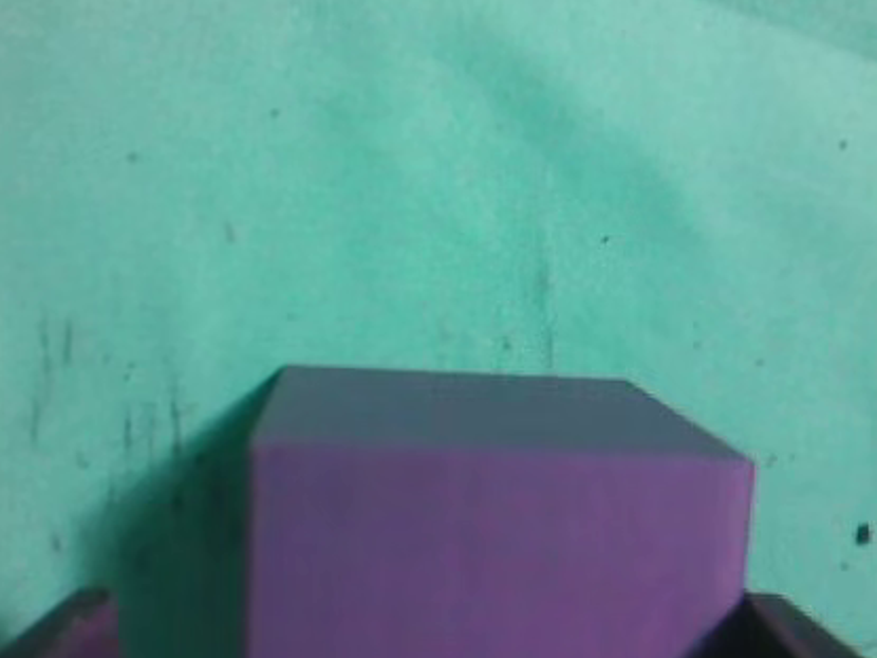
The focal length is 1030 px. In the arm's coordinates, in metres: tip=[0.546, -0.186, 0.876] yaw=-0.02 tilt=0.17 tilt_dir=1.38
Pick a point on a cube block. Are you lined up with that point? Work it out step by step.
Cube block: pixel (491, 635)
Going straight down, the gripper lands at: (417, 581)
Offset right in the image: about 0.008 m
Offset up in the image: about -0.004 m
Image right, in the arm's axes = (cos(yaw), sin(yaw)) = (cos(-0.02), sin(-0.02)) = (1.000, -0.020)
Image up, in the arm's axes = (-sin(yaw), cos(yaw)) = (0.020, 1.000)
Move = offset right * image right + offset up * image up = 0.008 * (1.000, -0.020) + (-0.004) * (0.020, 1.000) = (0.008, -0.004) m
Goal = tip + move = (0.546, -0.186) + (0.008, -0.004) = (0.554, -0.190) m
Length of the move = sqrt(0.008^2 + (-0.004)^2) = 0.009 m
Lined up (within 0.02 m)? 0.009 < 0.02, so yes
